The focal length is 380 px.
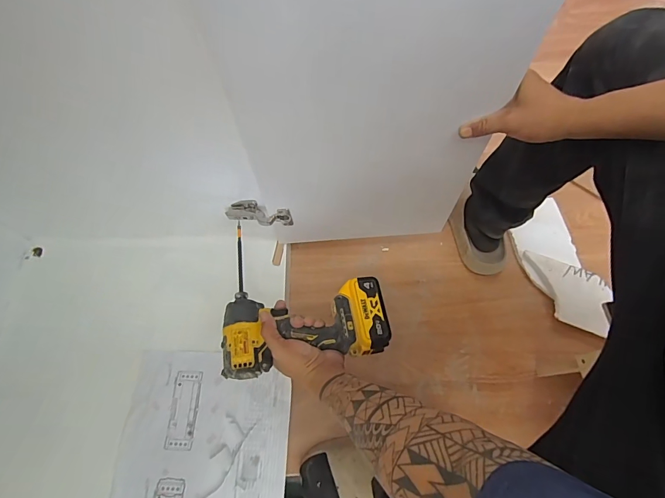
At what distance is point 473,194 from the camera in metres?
0.79

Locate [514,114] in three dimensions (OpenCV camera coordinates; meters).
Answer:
(0.228, -0.169, 0.474)

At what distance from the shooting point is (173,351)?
74.3 cm

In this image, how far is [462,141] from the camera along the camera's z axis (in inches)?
21.08

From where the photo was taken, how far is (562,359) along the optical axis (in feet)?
2.56

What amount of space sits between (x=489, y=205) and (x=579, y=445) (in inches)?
19.25

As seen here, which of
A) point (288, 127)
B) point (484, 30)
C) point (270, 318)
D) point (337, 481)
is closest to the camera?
point (484, 30)

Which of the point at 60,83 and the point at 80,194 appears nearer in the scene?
the point at 60,83

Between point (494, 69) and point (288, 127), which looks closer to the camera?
point (494, 69)

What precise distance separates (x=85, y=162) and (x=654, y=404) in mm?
967

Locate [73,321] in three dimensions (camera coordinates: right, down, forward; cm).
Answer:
(-51.7, 14.5, 75.4)

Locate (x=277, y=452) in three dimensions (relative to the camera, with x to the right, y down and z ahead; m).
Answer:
(-0.097, 0.359, 0.664)

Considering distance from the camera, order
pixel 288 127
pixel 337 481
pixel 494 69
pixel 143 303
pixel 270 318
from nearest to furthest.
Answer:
1. pixel 494 69
2. pixel 288 127
3. pixel 270 318
4. pixel 337 481
5. pixel 143 303

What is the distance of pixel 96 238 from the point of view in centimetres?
82.9

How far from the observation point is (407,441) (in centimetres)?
35.4

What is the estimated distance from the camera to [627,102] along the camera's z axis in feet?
1.34

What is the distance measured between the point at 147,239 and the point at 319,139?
1.642 feet

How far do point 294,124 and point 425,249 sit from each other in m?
0.49

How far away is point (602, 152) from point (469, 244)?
0.34 metres

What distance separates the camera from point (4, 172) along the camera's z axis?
74.5 centimetres

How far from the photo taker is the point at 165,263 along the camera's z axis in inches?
31.72

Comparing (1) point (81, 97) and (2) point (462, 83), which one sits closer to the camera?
(2) point (462, 83)

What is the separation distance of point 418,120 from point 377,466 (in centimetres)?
41.6
